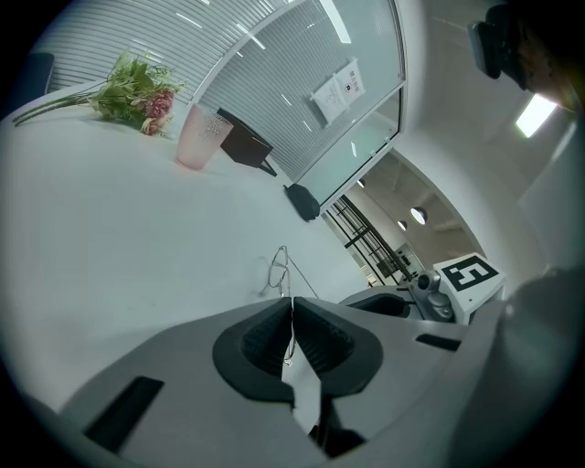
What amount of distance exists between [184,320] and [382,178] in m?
5.162

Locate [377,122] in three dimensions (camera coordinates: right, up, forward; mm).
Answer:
(1065, 1330, 1265)

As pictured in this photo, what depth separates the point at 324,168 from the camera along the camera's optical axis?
146.3cm

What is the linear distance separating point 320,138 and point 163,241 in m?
1.312

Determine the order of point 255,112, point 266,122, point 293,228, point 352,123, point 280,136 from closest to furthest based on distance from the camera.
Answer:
point 293,228, point 255,112, point 266,122, point 280,136, point 352,123

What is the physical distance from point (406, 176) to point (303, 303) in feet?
14.949

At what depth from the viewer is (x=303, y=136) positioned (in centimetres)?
96.2

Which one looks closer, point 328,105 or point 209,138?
point 209,138

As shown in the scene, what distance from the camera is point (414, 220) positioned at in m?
3.697

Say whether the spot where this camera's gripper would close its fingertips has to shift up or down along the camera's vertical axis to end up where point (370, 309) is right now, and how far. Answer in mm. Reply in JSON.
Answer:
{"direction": "down", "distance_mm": 47}

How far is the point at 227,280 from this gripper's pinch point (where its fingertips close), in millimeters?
75

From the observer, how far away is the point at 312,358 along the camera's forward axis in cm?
7.5

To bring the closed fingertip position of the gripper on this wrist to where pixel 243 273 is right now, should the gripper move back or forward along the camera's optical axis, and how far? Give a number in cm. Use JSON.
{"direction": "forward", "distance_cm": 3.8}

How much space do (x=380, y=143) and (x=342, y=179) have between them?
2.715ft

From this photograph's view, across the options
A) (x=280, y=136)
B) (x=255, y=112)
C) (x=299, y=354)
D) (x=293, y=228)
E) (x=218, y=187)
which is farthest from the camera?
(x=280, y=136)

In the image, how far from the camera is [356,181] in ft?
6.472

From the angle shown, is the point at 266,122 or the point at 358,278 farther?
the point at 266,122

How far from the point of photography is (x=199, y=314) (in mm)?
88

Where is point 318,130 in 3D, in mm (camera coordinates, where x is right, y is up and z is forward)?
(225, 831, 976)

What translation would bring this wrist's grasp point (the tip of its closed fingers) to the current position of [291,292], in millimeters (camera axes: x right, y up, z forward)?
(-8, -31, 68)

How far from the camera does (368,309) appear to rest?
0.485 ft

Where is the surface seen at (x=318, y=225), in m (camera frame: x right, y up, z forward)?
(0.103, 0.022, 0.514)

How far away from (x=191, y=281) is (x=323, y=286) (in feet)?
0.702

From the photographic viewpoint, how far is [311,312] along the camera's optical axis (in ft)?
0.271

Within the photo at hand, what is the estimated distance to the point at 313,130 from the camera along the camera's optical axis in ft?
3.137

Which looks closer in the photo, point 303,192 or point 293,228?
point 293,228

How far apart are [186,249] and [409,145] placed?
2798 mm
